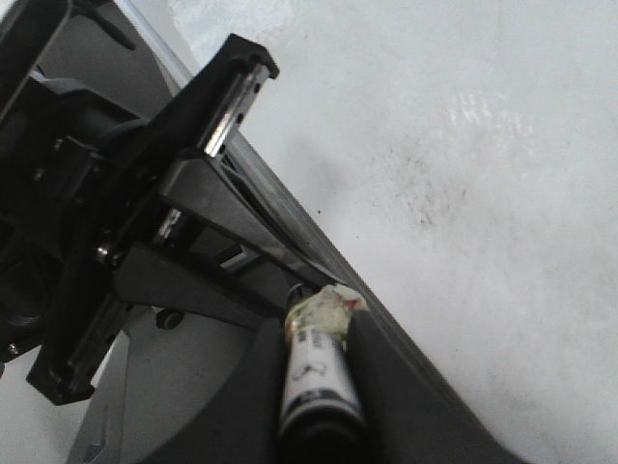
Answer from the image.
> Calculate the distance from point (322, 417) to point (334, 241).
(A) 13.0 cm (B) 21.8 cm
B
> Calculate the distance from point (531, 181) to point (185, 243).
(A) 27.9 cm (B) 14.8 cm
B
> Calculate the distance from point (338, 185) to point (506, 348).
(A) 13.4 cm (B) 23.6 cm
A
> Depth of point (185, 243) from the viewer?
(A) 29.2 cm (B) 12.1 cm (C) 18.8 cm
C
